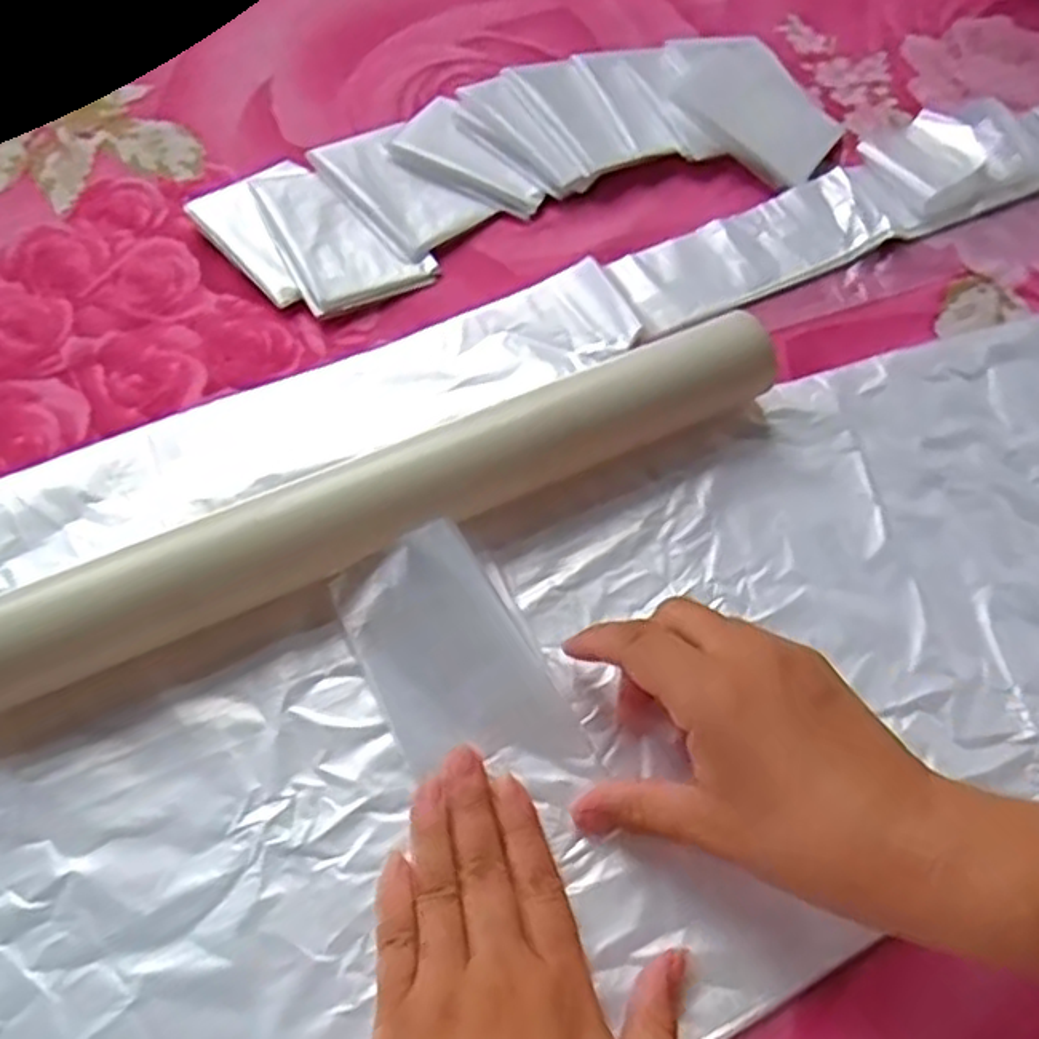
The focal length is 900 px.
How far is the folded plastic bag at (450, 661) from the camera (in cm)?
33.2
